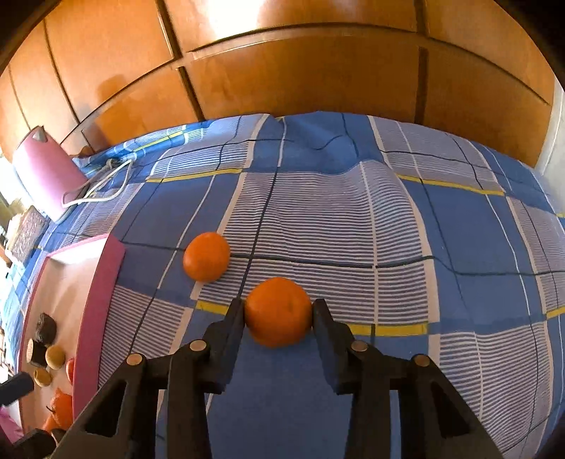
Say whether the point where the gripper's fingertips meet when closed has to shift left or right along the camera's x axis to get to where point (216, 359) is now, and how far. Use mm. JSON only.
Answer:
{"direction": "left", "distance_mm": 24}

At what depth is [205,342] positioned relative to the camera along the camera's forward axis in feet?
0.250

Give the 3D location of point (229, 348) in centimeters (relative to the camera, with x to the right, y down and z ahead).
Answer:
(-2.0, 4.1, 8.0)

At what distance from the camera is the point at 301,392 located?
105 millimetres

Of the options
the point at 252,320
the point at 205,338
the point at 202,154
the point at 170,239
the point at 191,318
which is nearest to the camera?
the point at 205,338

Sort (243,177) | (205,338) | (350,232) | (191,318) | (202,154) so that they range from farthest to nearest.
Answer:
1. (202,154)
2. (243,177)
3. (350,232)
4. (191,318)
5. (205,338)

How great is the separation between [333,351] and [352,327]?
5.8cm

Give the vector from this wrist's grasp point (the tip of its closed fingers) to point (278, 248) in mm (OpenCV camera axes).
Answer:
(0, -35, 41)

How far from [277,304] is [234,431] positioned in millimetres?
86

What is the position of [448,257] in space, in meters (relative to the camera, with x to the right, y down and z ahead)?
(0.135, 0.009, 0.133)

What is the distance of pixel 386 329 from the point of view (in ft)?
0.385

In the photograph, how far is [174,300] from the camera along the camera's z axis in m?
0.156

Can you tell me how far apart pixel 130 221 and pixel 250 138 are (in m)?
0.186

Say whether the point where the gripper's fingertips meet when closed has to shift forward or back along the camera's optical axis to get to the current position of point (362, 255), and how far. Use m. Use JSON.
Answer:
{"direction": "forward", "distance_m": 0.023}

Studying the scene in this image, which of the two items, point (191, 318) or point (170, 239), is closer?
point (191, 318)

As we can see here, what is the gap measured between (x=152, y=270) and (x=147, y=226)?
0.068 meters

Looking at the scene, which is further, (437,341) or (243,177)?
(243,177)

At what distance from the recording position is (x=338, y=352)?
2.86 inches

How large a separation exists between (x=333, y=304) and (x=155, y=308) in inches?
5.44

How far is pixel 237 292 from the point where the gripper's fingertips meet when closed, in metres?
0.039

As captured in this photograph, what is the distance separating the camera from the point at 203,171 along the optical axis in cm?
25.1

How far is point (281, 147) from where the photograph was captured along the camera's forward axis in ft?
0.771

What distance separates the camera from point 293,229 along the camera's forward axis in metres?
0.178

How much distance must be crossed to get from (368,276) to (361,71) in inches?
11.78

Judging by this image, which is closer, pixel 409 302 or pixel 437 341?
pixel 437 341

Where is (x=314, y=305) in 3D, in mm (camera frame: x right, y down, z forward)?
(19, 31, 112)

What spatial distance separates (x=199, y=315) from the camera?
5.74 inches
